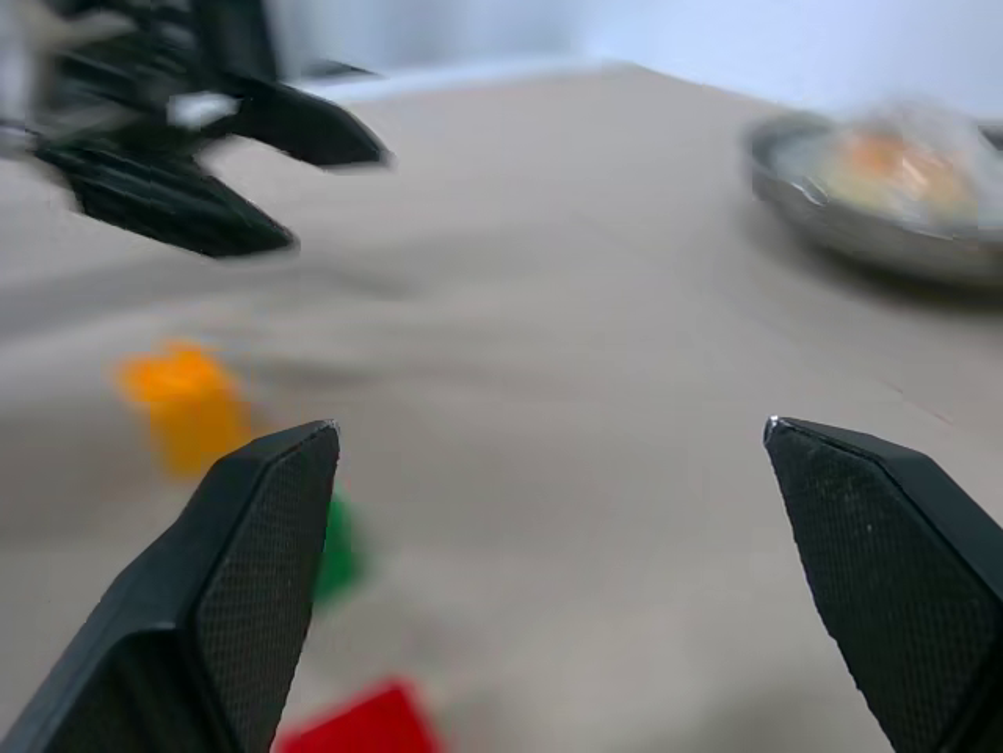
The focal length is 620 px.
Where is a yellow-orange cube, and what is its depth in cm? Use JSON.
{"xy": [184, 402], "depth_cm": 21.2}
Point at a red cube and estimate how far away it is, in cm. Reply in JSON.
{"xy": [362, 723], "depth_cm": 12.2}
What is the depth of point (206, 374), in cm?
22.1
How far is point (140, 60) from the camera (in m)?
0.21
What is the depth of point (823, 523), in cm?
8.5
